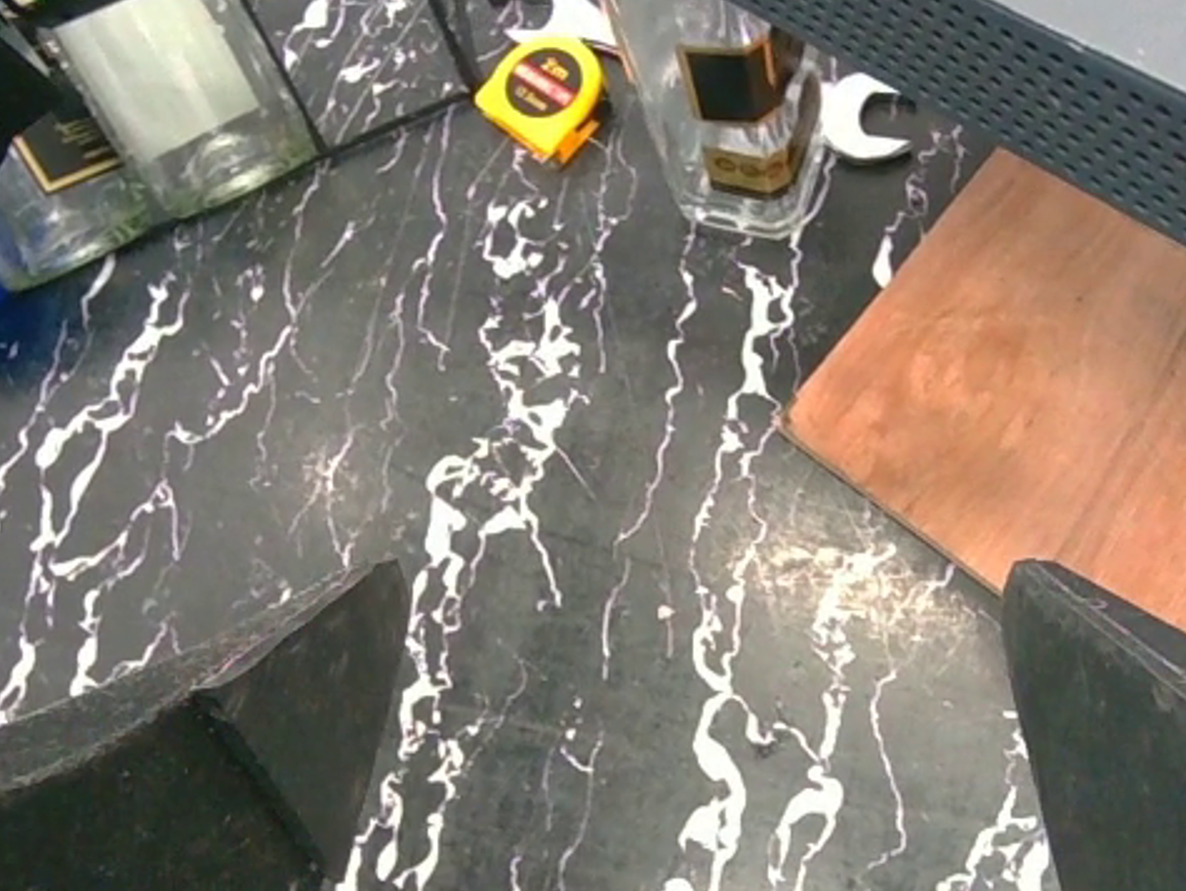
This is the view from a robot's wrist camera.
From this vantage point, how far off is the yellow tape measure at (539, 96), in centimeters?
53.5 cm
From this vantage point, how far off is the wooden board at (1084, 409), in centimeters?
45.9 cm
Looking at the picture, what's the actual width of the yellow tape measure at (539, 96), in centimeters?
5.9 cm
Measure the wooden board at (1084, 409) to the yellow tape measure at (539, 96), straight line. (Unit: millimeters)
299 mm
